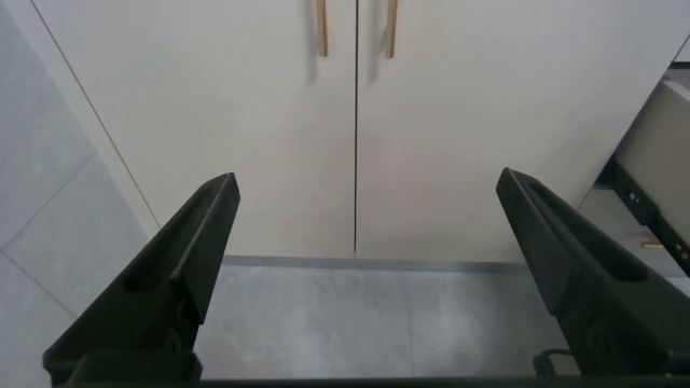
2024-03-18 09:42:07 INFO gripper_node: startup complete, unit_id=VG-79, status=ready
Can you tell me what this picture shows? A wrist or gripper camera looks past two black gripper fingers at a pair of closed pale doors with gold-coloured handles, with grey flooring below and an open drawer at the right edge.
Next: the cupboard doors located at (216, 108) or the surface at (481, 371), which is closer to the camera? Answer in a sentence. The cupboard doors located at (216, 108) are nearer.
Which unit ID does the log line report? The log line reports the unit ID VG-79.
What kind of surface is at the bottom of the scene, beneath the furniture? It is a smooth grey floor that looks tiled.
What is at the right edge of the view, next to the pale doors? What looks like an open drawer is next to the doors on the right.
